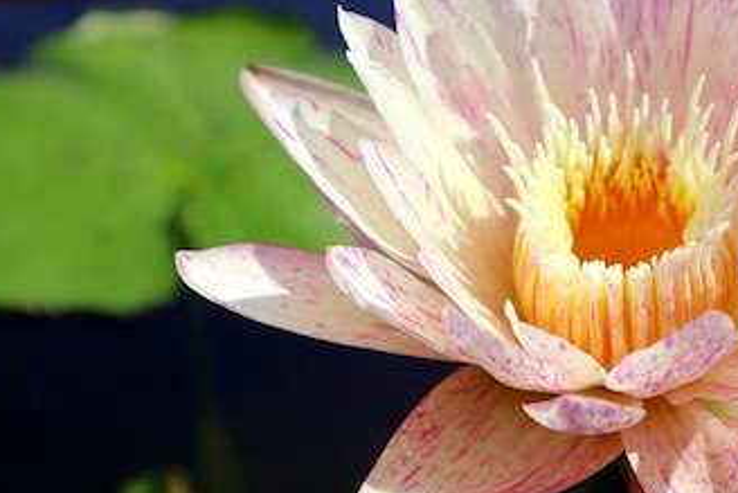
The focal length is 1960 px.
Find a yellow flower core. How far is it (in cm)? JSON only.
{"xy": [624, 226], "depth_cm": 28.1}
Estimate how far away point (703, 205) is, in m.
0.27
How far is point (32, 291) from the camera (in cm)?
42.1
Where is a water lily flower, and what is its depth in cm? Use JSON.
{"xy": [631, 219], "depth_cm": 28.1}
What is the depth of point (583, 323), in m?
0.26
